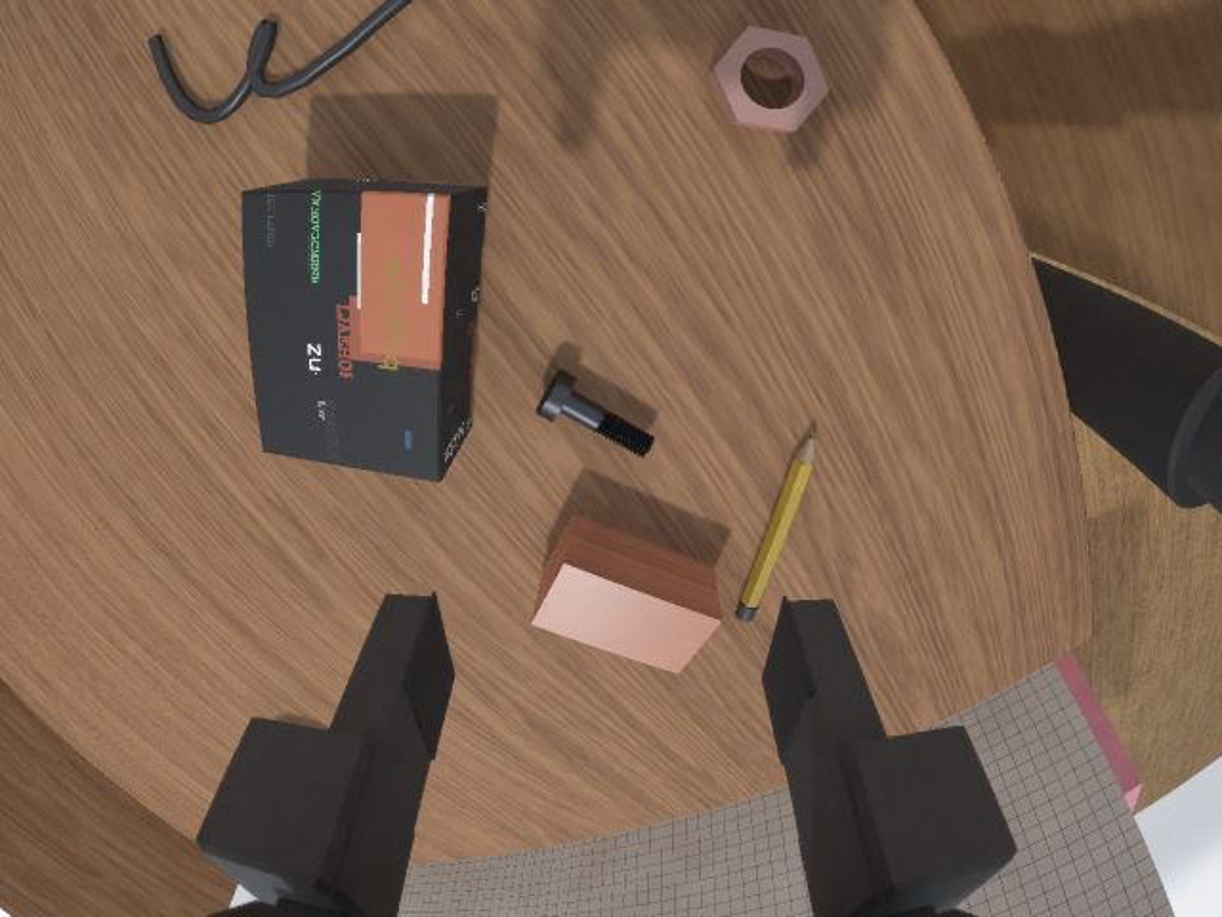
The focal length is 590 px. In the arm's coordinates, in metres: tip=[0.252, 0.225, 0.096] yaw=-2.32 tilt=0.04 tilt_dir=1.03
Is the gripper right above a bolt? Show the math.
Bolt: pixel (590, 415)
Where the gripper would land: (626, 380)
Error right in the image ~ -0.013 m
Error up in the image ~ -0.008 m
Image right, in the arm's axes = (cos(yaw), sin(yaw)) = (cos(-2.32), sin(-2.32)) = (-0.681, -0.732)
Image up, in the arm's axes = (-sin(yaw), cos(yaw)) = (0.732, -0.681)
Move = error right * image right + error up * image up = -0.013 * (-0.681, -0.732) + (-0.008) * (0.732, -0.681) = (0.003, 0.015) m
Goal = tip + move = (0.252, 0.225) + (0.003, 0.015) = (0.255, 0.240) m
Distance to move = sqrt(0.003**2 + 0.015**2) = 0.015 m
Lined up (within 0.02 m)? 0.015 < 0.02, so yes
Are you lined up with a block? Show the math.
Block: pixel (627, 595)
Where the gripper would land: (626, 380)
Error right in the image ~ 0.002 m
Error up in the image ~ -0.076 m
Image right, in the arm's axes = (cos(yaw), sin(yaw)) = (cos(-2.32), sin(-2.32)) = (-0.681, -0.732)
Image up, in the arm's axes = (-sin(yaw), cos(yaw)) = (0.732, -0.681)
Move = error right * image right + error up * image up = 0.002 * (-0.681, -0.732) + (-0.076) * (0.732, -0.681) = (-0.057, 0.050) m
Goal = tip + move = (0.252, 0.225) + (-0.057, 0.050) = (0.195, 0.275) m
Distance to move = sqrt((-0.057)**2 + 0.050**2) = 0.076 m
Lined up (within 0.02 m)? 0.076 >= 0.02, so no
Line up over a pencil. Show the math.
Pencil: pixel (778, 530)
Where the gripper would land: (626, 380)
Error right in the image ~ 0.066 m
Error up in the image ~ -0.060 m
Image right, in the arm's axes = (cos(yaw), sin(yaw)) = (cos(-2.32), sin(-2.32)) = (-0.681, -0.732)
Image up, in the arm's axes = (-sin(yaw), cos(yaw)) = (0.732, -0.681)
Move = error right * image right + error up * image up = 0.066 * (-0.681, -0.732) + (-0.060) * (0.732, -0.681) = (-0.089, -0.007) m
Goal = tip + move = (0.252, 0.225) + (-0.089, -0.007) = (0.163, 0.218) m
Distance to move = sqrt((-0.089)**2 + (-0.007)**2) = 0.089 m
Lined up before moving (within 0.02 m)? 0.089 >= 0.02, so no
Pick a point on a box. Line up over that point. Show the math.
Box: pixel (363, 319)
Where the gripper would land: (626, 380)
Error right in the image ~ -0.081 m
Error up in the image ~ 0.037 m
Image right, in the arm's axes = (cos(yaw), sin(yaw)) = (cos(-2.32), sin(-2.32)) = (-0.681, -0.732)
Image up, in the arm's axes = (-sin(yaw), cos(yaw)) = (0.732, -0.681)
Move = error right * image right + error up * image up = -0.081 * (-0.681, -0.732) + 0.037 * (0.732, -0.681) = (0.082, 0.034) m
Goal = tip + move = (0.252, 0.225) + (0.082, 0.034) = (0.334, 0.259) m
Distance to move = sqrt(0.082**2 + 0.034**2) = 0.089 m
Lined up before moving (within 0.02 m)? 0.089 >= 0.02, so no
